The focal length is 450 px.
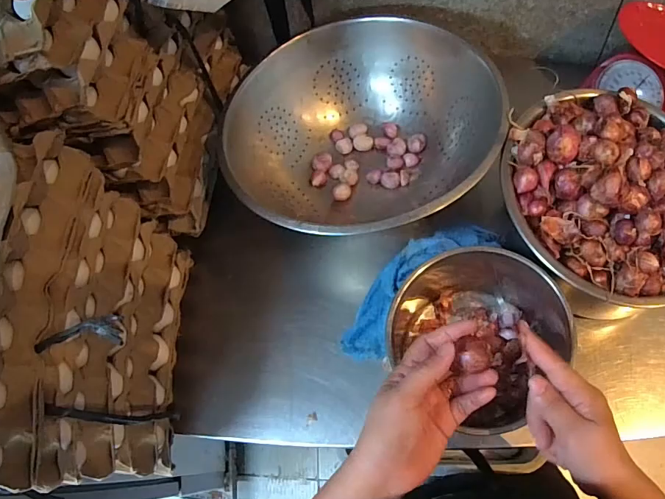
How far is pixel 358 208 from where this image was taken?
619 mm

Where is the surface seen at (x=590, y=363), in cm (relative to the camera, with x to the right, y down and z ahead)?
(31.1, 13.6, 47.2)

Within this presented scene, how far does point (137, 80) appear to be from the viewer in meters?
0.422

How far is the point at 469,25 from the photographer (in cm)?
63.2

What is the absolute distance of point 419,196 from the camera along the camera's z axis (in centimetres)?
60.0

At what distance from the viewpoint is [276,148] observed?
618 mm

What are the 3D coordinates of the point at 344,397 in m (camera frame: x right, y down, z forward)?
(0.010, 0.171, 0.510)

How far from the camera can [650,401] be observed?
43.0 cm

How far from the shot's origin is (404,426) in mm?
301

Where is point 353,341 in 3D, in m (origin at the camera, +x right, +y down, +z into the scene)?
(0.024, 0.106, 0.523)

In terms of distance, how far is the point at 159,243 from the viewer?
55.3 centimetres

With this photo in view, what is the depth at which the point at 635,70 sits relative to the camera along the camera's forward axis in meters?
0.524
